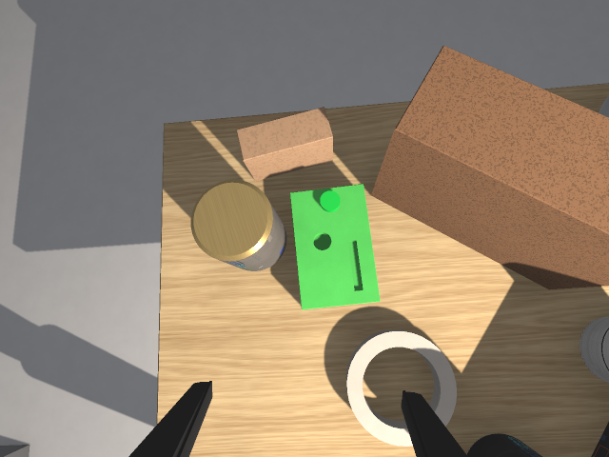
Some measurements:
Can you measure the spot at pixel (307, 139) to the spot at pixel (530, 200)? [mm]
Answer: 210 millimetres
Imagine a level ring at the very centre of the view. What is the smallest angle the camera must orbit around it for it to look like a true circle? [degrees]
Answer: 12°
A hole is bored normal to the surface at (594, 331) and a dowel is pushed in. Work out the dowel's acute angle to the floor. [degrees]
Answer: 0°
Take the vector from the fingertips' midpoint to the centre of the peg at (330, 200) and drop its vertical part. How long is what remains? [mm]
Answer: 135 millimetres
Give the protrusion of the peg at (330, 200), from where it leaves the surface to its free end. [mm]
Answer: 8 millimetres
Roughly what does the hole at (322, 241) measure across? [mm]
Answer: 19 millimetres
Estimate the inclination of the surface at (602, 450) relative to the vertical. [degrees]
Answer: 0°
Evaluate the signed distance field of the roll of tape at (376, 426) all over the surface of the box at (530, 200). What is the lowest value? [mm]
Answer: 113 millimetres
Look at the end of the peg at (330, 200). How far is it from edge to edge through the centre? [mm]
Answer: 21 millimetres
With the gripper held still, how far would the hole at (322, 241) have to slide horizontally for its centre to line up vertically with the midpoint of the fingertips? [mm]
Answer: 92 millimetres
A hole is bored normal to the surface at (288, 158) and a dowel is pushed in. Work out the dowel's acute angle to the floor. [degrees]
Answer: 0°
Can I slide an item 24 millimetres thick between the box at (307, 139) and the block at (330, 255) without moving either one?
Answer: yes
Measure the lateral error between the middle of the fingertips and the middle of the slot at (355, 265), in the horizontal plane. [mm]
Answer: 75 millimetres
